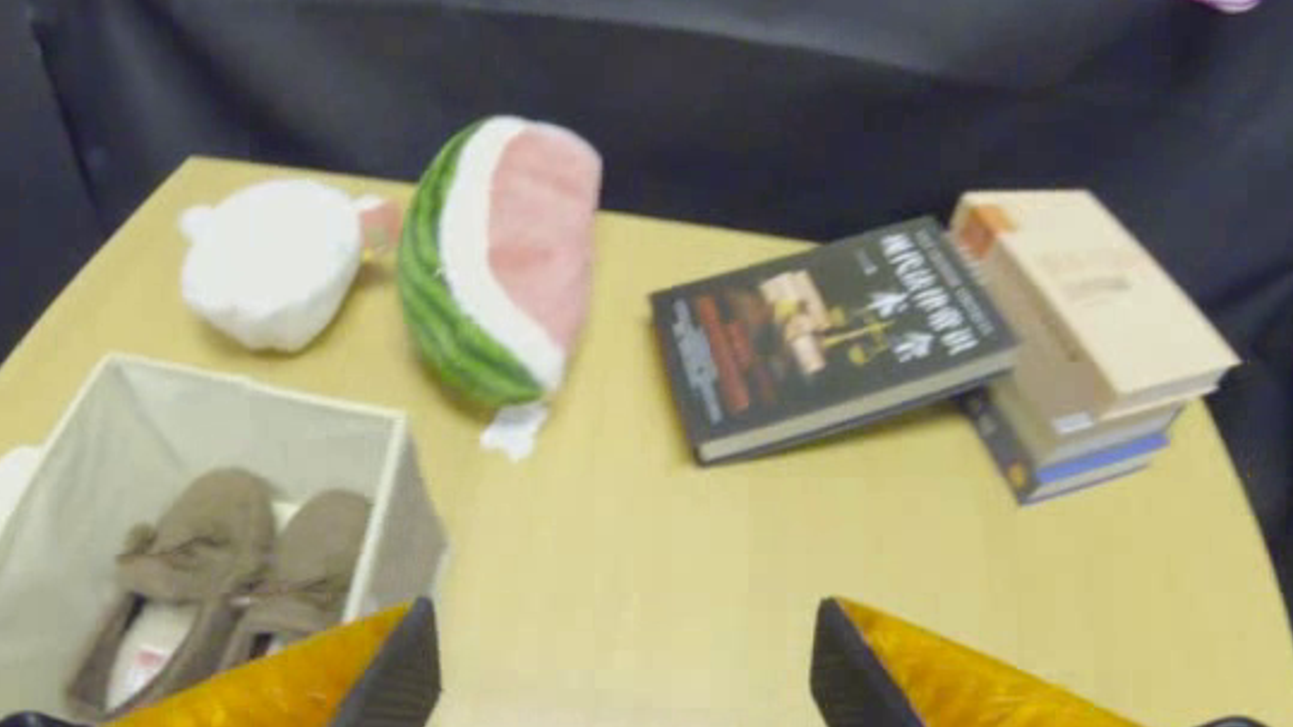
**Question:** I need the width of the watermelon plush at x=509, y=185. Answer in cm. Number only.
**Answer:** 14.8

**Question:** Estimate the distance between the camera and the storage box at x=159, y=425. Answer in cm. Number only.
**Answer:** 40.3

